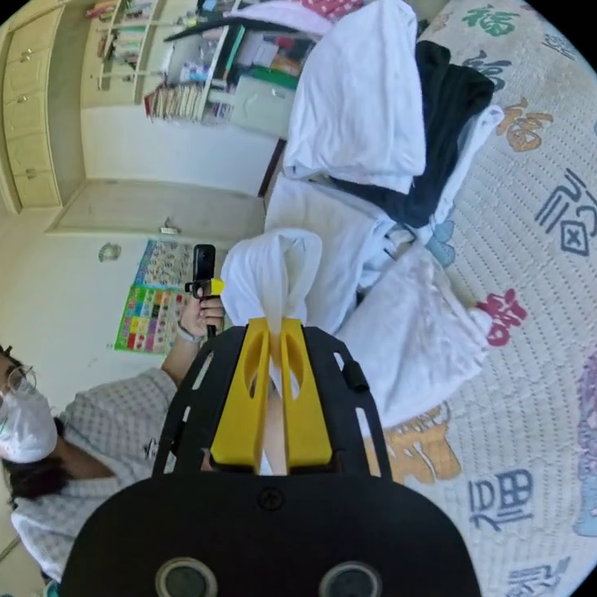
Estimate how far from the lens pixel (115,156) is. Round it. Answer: The z-distance from the camera to pixel (115,156) is 176 centimeters.
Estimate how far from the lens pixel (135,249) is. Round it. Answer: The z-distance from the camera to pixel (135,249) is 163 centimeters.
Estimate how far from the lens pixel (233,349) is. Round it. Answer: The z-distance from the camera to pixel (233,349) is 9 centimeters.
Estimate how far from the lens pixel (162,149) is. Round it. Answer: The z-distance from the camera to pixel (162,149) is 187 centimeters.
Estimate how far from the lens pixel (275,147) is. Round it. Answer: The z-distance from the camera to pixel (275,147) is 210 centimeters.
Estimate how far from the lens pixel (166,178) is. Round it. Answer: The z-distance from the camera to pixel (166,178) is 218 centimeters.
